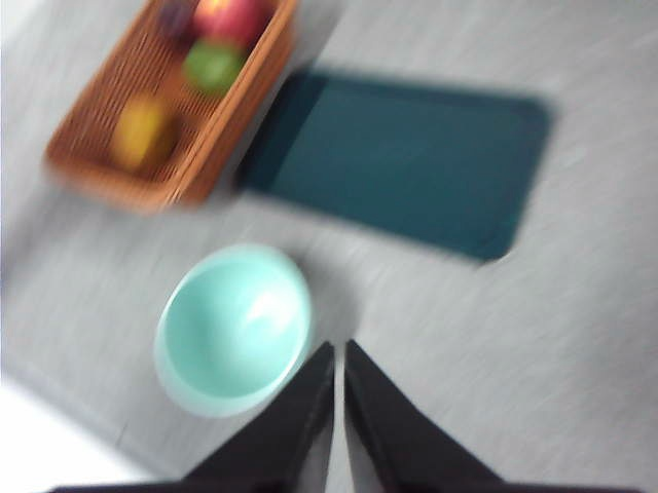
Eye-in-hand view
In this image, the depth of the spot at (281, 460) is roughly 7.1 centimeters.
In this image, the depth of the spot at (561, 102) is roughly 39.7 centimeters.
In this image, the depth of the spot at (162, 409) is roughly 39.3 centimeters.
